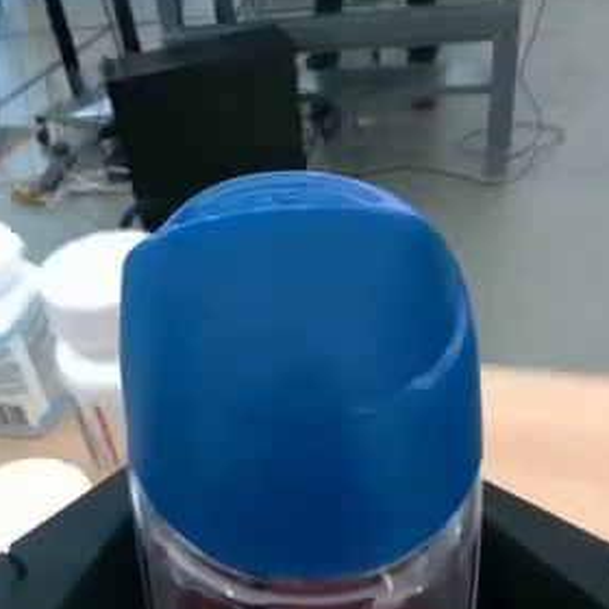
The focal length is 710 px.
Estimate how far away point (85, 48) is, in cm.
384.4
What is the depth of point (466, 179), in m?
2.58
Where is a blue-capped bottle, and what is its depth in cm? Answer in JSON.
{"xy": [303, 351], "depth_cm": 7.1}
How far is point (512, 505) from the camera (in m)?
0.09
